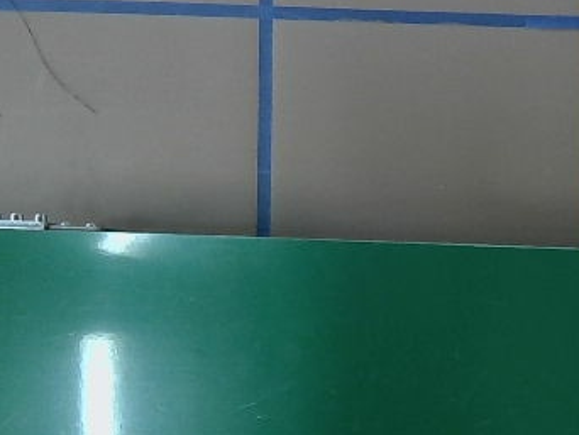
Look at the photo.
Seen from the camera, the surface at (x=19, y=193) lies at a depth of 579mm.
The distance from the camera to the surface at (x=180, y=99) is 580mm.
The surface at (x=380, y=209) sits 570mm from the camera.
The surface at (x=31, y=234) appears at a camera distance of 505mm.
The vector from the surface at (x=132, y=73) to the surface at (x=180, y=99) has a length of 39mm.
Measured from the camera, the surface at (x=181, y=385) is 496mm away.
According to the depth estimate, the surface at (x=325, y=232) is 570mm from the camera.
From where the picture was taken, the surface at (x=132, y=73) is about 582mm away.
